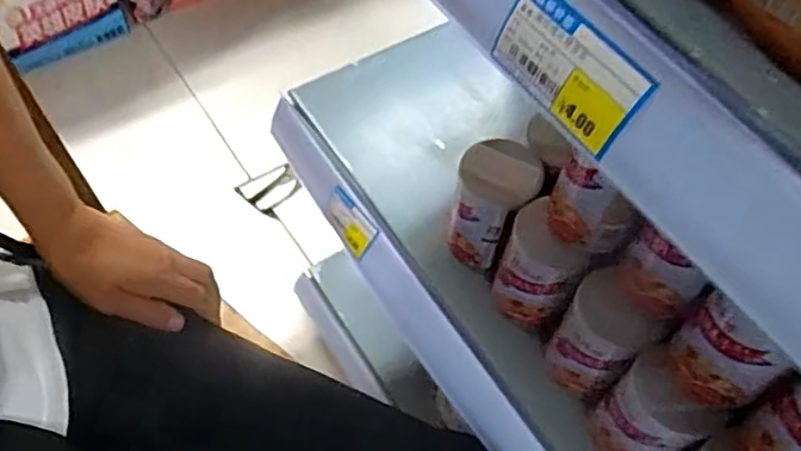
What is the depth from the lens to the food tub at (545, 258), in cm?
56.0
